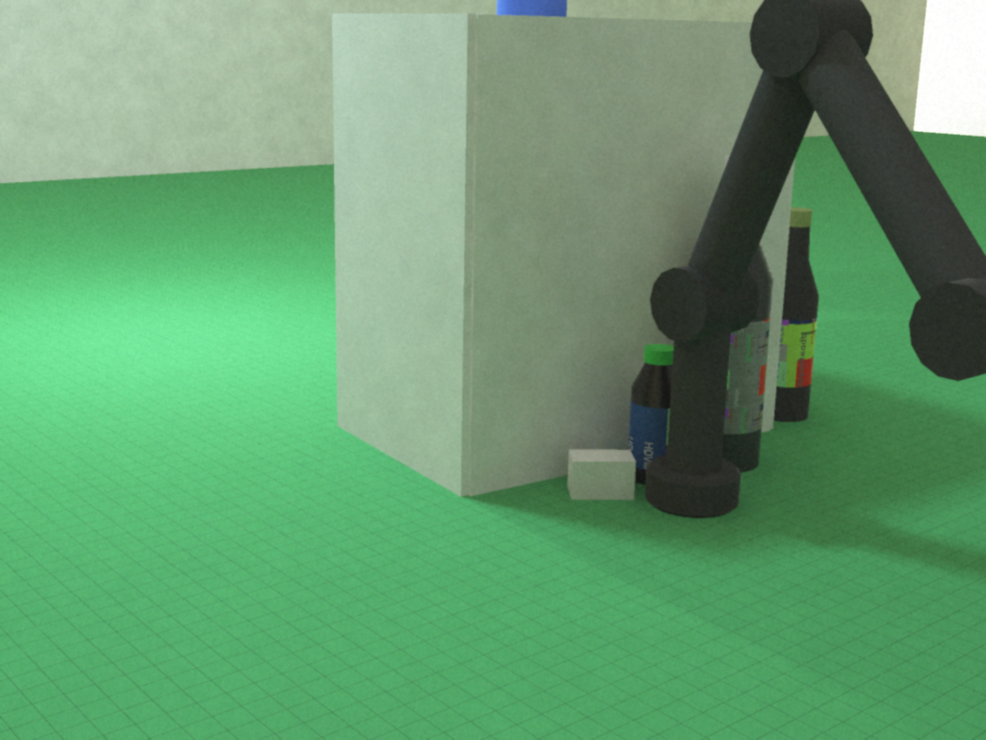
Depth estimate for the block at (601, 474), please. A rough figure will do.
113 centimetres.
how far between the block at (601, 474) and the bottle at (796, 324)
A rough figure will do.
35 centimetres.
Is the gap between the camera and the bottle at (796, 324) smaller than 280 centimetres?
Yep.
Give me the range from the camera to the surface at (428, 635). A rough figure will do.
88 centimetres.
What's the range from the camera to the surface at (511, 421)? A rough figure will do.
115 centimetres.
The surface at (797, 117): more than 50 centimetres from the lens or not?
Yep.
